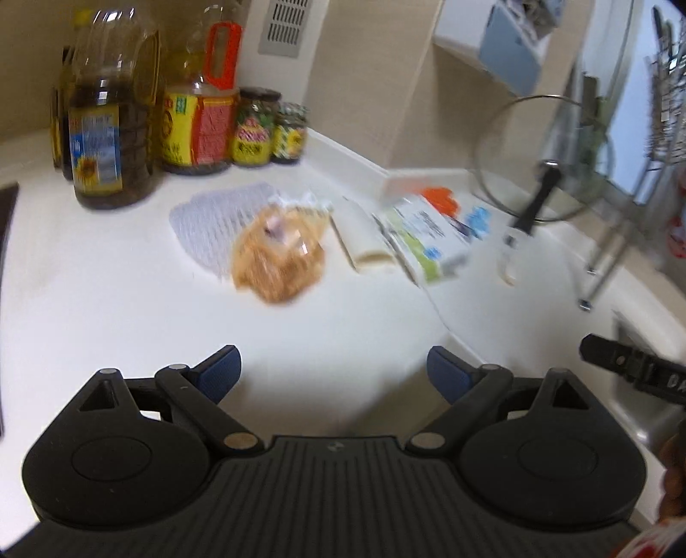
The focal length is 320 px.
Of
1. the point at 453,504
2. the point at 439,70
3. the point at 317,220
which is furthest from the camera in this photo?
the point at 439,70

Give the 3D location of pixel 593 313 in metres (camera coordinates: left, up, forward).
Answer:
(-0.456, -0.074, 0.423)

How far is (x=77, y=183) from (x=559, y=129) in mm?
952

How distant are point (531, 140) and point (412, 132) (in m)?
0.449

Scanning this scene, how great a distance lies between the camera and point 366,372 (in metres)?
0.238

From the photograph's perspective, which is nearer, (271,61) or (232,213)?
(232,213)

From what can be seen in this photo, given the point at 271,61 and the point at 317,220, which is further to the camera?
the point at 271,61

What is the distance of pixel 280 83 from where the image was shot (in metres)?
0.485

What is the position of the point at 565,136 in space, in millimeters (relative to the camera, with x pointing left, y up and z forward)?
(-573, 337, 587)

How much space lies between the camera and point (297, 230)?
26.7 cm

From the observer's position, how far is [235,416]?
0.599 feet

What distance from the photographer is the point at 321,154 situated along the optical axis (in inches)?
20.40

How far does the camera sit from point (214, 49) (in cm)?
31.7

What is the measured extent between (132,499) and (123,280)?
25.6 cm

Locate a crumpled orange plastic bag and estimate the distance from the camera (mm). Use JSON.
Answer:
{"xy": [279, 262], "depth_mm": 246}

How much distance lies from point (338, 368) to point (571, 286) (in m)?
0.507

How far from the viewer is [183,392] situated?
0.253ft

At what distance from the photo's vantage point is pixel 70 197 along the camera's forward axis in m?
0.307
